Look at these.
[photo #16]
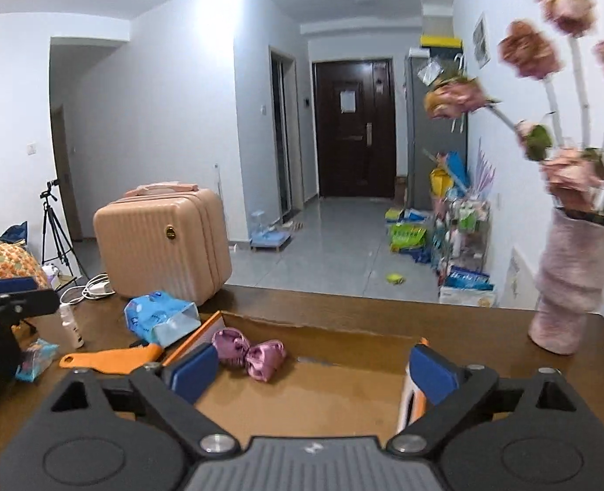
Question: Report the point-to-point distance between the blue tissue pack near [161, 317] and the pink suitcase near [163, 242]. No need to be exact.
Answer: 15 cm

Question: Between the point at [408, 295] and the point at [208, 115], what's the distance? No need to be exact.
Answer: 229 cm

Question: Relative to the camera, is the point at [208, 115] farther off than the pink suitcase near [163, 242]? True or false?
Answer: true

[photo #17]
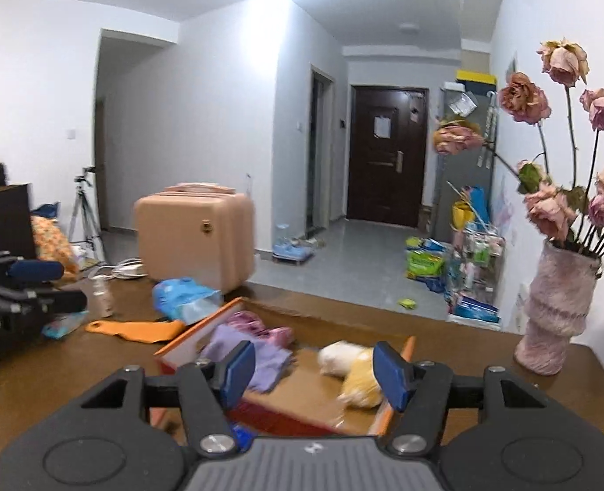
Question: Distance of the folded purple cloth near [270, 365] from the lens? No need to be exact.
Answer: 49 cm

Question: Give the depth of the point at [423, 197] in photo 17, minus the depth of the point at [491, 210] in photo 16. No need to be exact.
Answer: 281 cm

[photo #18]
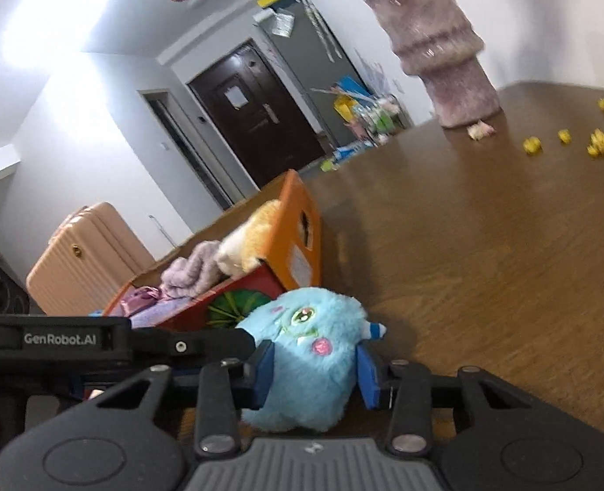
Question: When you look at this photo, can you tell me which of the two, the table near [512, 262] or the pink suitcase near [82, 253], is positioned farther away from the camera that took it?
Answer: the pink suitcase

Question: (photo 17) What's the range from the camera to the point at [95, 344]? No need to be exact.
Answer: 54 cm

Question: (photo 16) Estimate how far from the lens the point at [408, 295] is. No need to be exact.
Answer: 211 cm

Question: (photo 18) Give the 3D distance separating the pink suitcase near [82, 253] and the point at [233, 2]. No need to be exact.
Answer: 443 cm

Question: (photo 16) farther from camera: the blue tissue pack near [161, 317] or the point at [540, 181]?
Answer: the point at [540, 181]

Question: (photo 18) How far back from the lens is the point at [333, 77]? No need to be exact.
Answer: 264 cm

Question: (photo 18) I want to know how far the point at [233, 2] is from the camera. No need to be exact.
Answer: 345 cm

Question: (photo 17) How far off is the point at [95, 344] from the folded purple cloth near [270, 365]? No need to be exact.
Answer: 37 cm

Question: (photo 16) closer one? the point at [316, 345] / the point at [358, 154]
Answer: the point at [316, 345]

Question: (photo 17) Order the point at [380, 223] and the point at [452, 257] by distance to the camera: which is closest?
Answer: the point at [452, 257]

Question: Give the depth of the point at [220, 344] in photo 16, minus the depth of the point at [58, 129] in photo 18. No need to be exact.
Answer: -195 cm

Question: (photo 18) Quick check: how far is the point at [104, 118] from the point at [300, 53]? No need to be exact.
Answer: 184 cm

